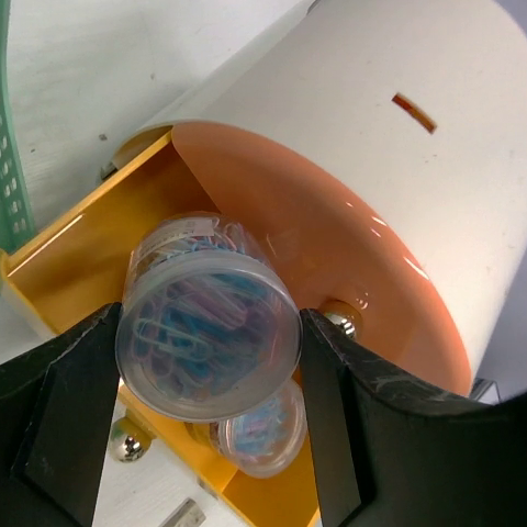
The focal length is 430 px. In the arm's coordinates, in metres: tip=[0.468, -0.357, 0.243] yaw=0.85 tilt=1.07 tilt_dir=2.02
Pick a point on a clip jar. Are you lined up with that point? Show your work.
Clip jar: pixel (209, 324)
Spot straight below the gripper: (212, 316)
Error right in the image ~ -0.010 m
Error up in the image ~ -0.002 m
Image right, in the arm's axes = (cos(yaw), sin(yaw)) = (cos(0.85), sin(0.85)) = (0.660, 0.751)
Image up, in the arm's axes = (-sin(yaw), cos(yaw)) = (-0.751, 0.660)
Move = error right * image right + error up * image up = -0.010 * (0.660, 0.751) + (-0.002) * (-0.751, 0.660) = (-0.005, -0.009) m
New position = tip + move = (0.468, -0.357) + (-0.005, -0.009) = (0.463, -0.366) m
Distance to move = sqrt((-0.005)**2 + (-0.009)**2) = 0.010 m
Lined up (within 0.02 m)? 0.010 < 0.02, so yes
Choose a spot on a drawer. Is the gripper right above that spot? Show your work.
Drawer: pixel (93, 247)
Spot straight below the gripper: (212, 316)
Error right in the image ~ -0.006 m
Error up in the image ~ 0.032 m
Image right, in the arm's axes = (cos(yaw), sin(yaw)) = (cos(0.85), sin(0.85)) = (0.660, 0.751)
Image up, in the arm's axes = (-sin(yaw), cos(yaw)) = (-0.751, 0.660)
Move = error right * image right + error up * image up = -0.006 * (0.660, 0.751) + 0.032 * (-0.751, 0.660) = (-0.028, 0.017) m
New position = tip + move = (0.468, -0.357) + (-0.028, 0.017) = (0.440, -0.340) m
Distance to move = sqrt((-0.028)**2 + 0.017**2) = 0.033 m
Lined up (within 0.02 m)? 0.033 >= 0.02, so no
